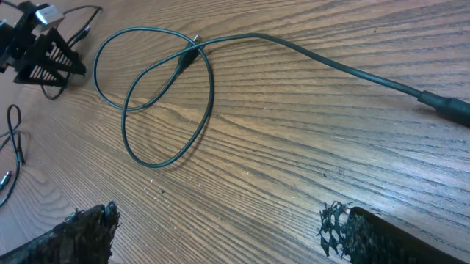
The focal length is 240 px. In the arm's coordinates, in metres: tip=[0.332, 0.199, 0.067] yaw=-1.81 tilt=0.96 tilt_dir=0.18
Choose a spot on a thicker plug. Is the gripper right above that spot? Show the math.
Thicker plug: at (444, 104)
Going straight down, the gripper lands at: (292, 225)
Gap right in the picture: about 0.094 m
Gap up in the picture: about 0.059 m
Picture right, in the arm's axes = (cos(yaw), sin(yaw)) = (cos(-1.81), sin(-1.81)) = (-0.237, -0.972)
Picture up, in the arm's axes = (-sin(yaw), cos(yaw)) = (0.972, -0.237)
Move = gap right * picture right + gap up * picture up = 0.094 * (-0.237, -0.972) + 0.059 * (0.972, -0.237) = (0.035, -0.105) m
New position = tip + move = (0.332, 0.199) + (0.035, -0.105) = (0.367, 0.094) m
Distance to move = sqrt(0.035^2 + (-0.105)^2) = 0.111 m
Lined up (within 0.02 m)? 0.111 >= 0.02, so no
